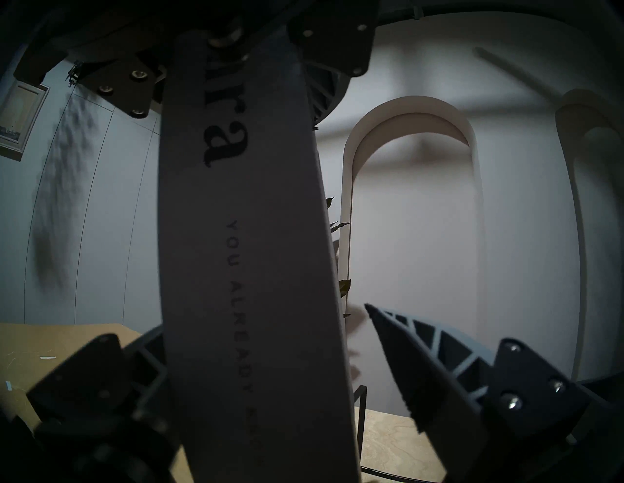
From the viewpoint of this photo, the spot at pixel [459, 49] is 131 centimetres away.
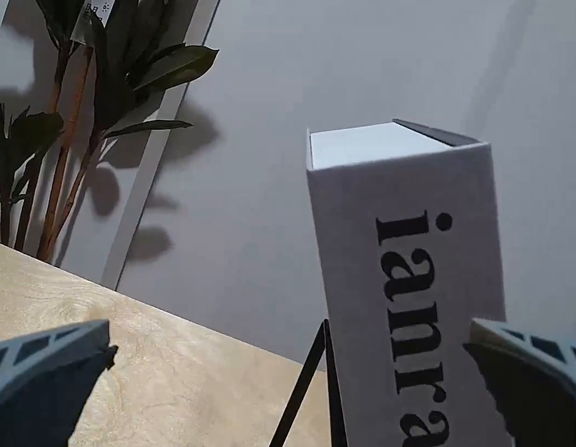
From the viewpoint of this photo, the spot at pixel [561, 57] is 127 centimetres away.
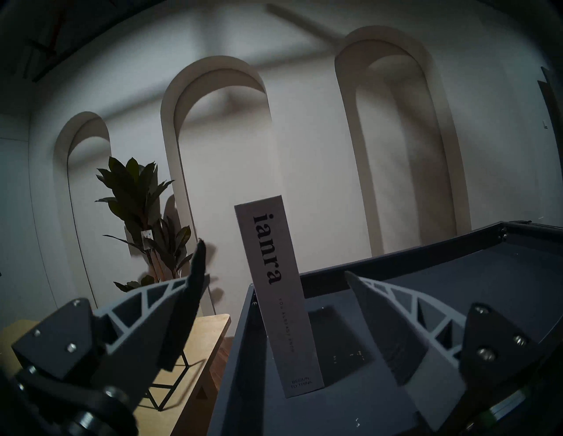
From the viewpoint of this photo, the spot at pixel [101, 226] is 175 centimetres away.
